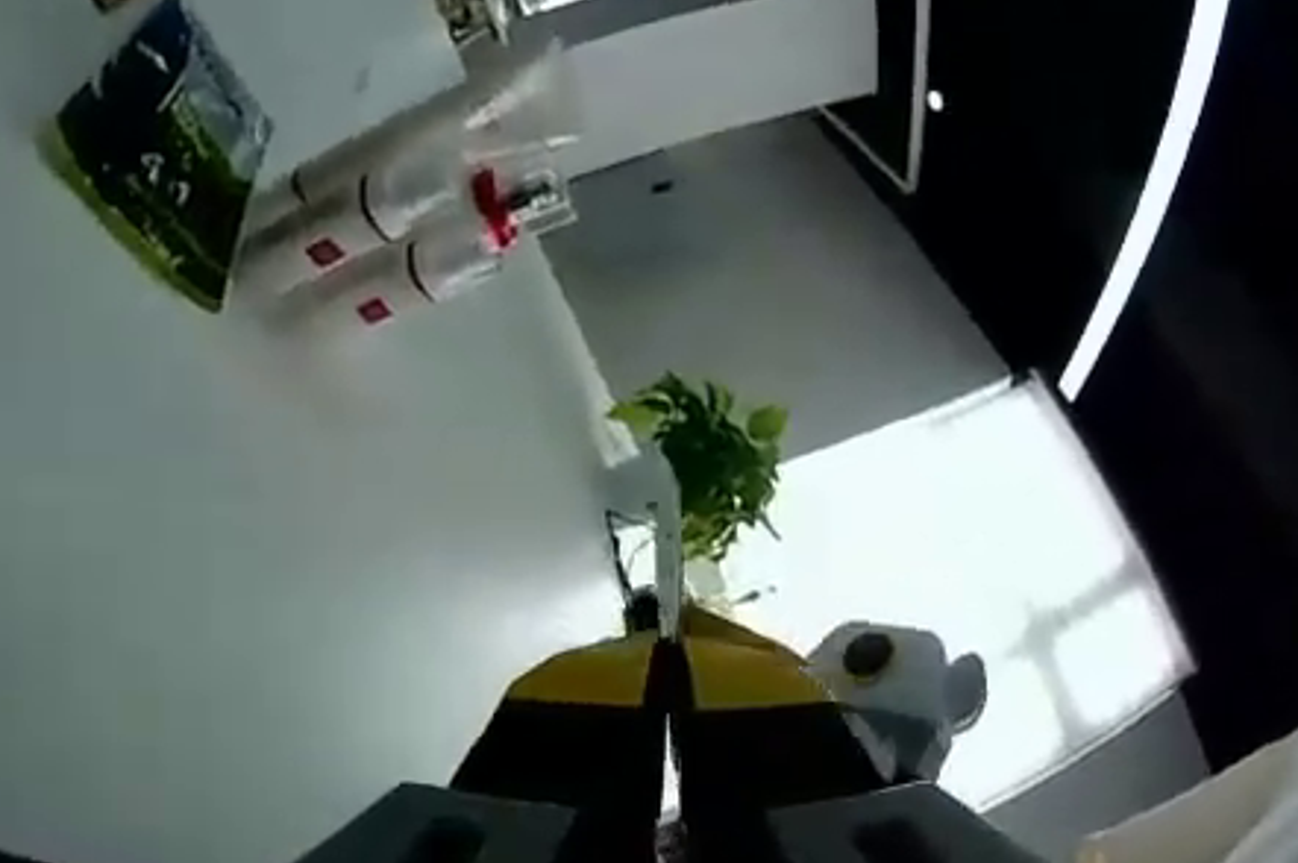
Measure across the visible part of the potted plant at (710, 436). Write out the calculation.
True size ≈ 32.5 cm
Endpoints: (680, 378), (756, 524)
Apparent size = √((756 − 680)² + (524 − 378)²) = 165 px
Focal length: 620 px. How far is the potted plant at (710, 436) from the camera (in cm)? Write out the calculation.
Depth = focal length × true size ÷ apparent size = 620 × 32.5 ÷ 165 = 122.1 cm
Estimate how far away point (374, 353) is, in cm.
38.5
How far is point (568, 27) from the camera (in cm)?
261.0
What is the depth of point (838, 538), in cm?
244.7
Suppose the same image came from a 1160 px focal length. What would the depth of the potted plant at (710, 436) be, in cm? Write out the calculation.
Depth = focal length × true size ÷ apparent size = 1160 × 32.5 ÷ 165 = 228.5 cm
